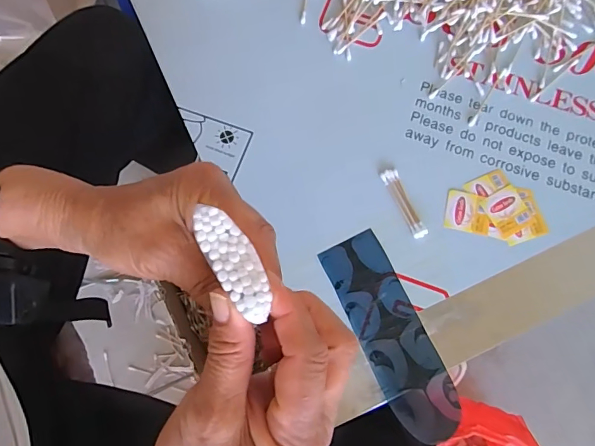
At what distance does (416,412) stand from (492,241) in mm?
176

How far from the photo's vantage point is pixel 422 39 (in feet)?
1.485

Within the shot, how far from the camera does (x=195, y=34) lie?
46.4 cm

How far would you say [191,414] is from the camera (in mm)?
185

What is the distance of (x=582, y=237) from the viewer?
16.07 inches

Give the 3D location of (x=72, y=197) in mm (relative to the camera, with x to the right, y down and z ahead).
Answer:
(-123, -14, 231)

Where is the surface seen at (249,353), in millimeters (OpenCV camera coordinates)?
(-22, 60, 193)

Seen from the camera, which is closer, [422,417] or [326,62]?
[422,417]

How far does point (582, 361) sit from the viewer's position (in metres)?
0.820

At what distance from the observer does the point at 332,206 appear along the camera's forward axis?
418 millimetres

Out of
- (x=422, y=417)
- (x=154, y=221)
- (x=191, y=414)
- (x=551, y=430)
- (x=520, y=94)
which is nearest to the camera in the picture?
(x=191, y=414)

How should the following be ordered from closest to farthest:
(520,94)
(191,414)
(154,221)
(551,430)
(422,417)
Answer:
(191,414)
(154,221)
(422,417)
(520,94)
(551,430)

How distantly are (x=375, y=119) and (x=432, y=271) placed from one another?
0.544 feet

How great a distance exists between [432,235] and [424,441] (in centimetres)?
18.4

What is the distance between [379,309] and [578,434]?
67.7cm

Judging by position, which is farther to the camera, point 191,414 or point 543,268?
point 543,268

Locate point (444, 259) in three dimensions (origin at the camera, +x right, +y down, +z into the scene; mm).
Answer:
(142, 36, 406)

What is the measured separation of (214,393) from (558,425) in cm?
85.1

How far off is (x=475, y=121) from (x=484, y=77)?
0.051m

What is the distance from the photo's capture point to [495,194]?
418 millimetres

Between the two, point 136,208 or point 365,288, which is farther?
point 365,288

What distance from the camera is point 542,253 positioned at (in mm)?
405

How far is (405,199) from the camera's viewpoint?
41.6cm
